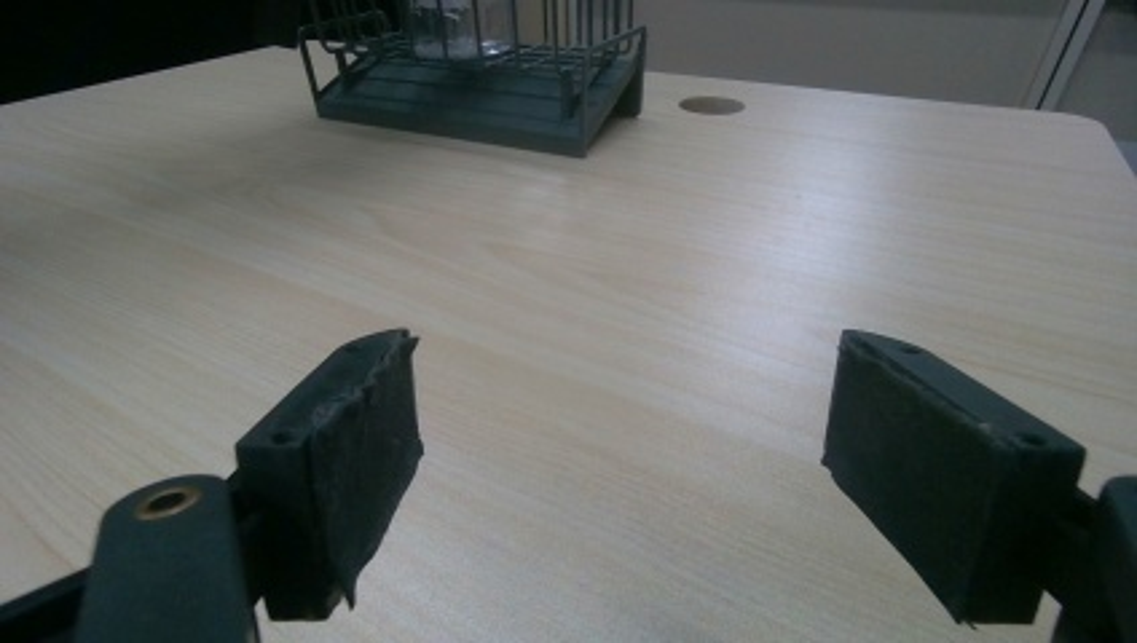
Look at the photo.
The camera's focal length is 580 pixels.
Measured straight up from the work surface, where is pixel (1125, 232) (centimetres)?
~0.0 centimeters
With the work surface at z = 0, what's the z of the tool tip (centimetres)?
~6.2 centimeters
